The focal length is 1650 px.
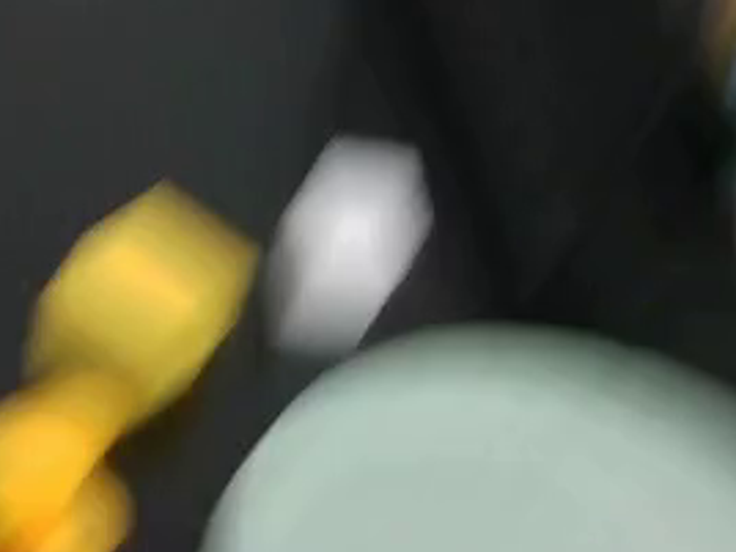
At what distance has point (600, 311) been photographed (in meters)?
0.57

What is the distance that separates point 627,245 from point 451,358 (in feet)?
0.34

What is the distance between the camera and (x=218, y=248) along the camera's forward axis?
1.806 feet

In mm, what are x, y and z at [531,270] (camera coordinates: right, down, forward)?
(55, -2, 567)

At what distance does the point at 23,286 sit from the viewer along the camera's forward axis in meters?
0.51

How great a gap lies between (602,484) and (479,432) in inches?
1.60

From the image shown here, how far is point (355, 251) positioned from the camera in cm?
52.1

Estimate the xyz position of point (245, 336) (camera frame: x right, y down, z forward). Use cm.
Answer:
(-3.9, 1.9, 52.3)

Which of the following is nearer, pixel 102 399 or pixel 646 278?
pixel 102 399

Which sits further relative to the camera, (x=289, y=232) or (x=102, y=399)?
(x=289, y=232)

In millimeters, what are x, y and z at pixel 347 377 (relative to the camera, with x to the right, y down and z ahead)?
(-6, 32, 518)

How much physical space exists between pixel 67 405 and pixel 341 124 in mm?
216

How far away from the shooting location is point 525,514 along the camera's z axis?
492 millimetres

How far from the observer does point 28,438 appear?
0.43 m

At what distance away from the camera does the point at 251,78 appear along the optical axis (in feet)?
2.09

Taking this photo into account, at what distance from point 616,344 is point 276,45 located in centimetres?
19.1

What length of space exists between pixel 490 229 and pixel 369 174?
53 millimetres

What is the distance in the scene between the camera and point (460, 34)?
66.0 centimetres

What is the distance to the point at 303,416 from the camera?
501 millimetres

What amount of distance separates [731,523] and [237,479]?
157mm

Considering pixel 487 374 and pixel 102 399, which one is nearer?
pixel 102 399
